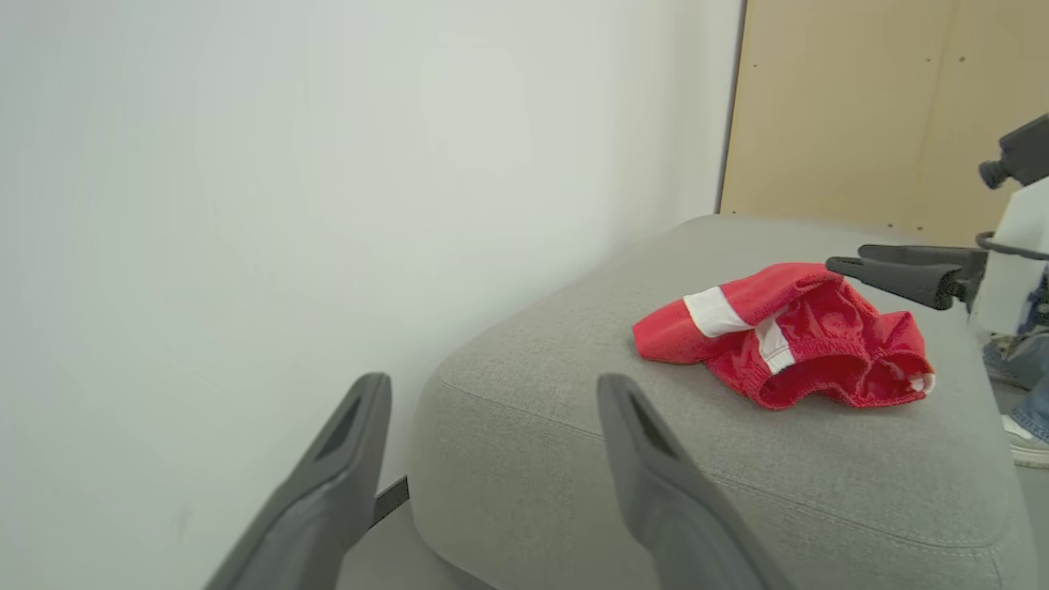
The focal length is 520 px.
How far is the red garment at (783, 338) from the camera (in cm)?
45.5
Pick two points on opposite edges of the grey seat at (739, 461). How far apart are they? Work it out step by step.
Real size ≈ 56.8 cm
Endpoints: (413, 449), (1014, 472)
Size in the image = √((1014 − 413)² + (472 − 449)²) = 601 px
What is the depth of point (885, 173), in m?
1.804
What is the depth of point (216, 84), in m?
0.537
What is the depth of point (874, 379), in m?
0.455
